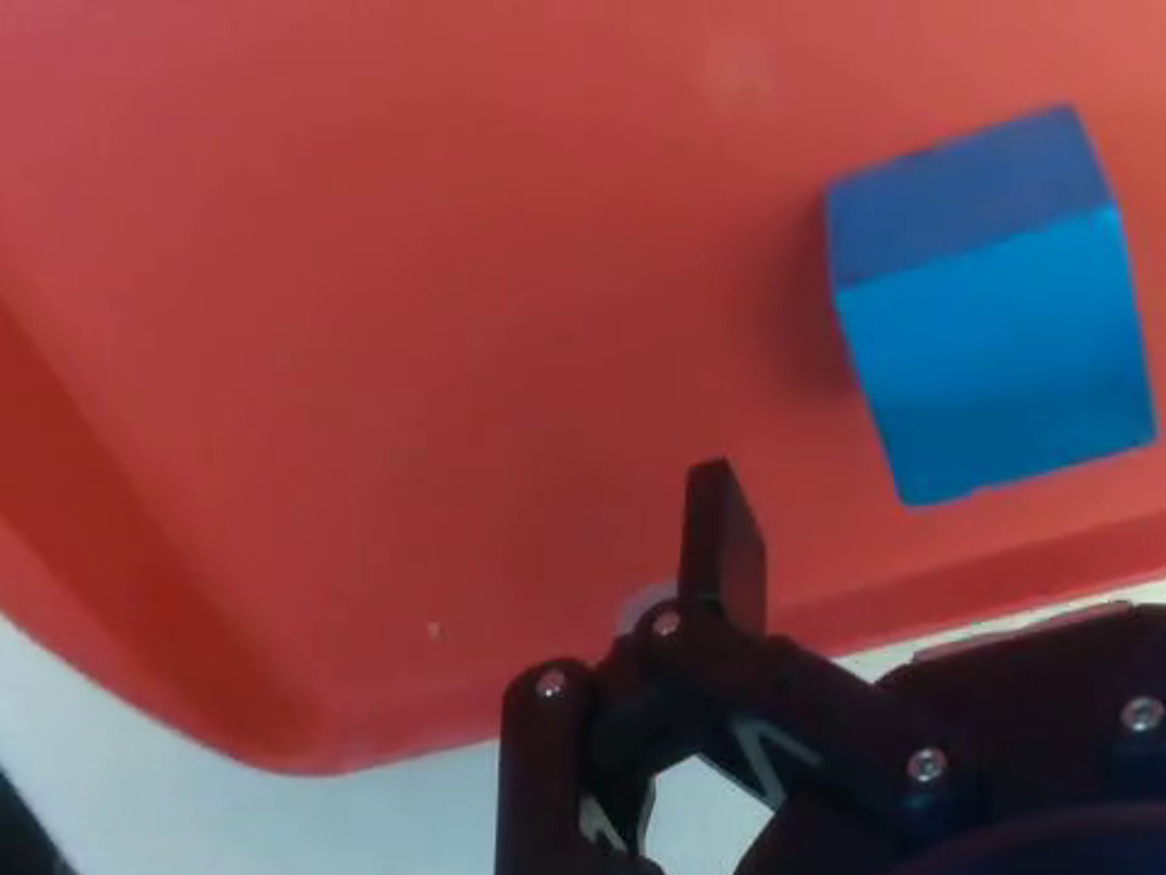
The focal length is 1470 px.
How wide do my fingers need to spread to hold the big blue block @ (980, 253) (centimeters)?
Just about 4.7 centimeters.
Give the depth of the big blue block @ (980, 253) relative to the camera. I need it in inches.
9.4 inches, roughly.
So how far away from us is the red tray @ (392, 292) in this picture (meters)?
The camera is 0.307 meters from the red tray @ (392, 292).
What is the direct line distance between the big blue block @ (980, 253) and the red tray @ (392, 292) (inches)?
Best guess: 5.2 inches.
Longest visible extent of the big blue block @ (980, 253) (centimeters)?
Roughly 6.5 centimeters.
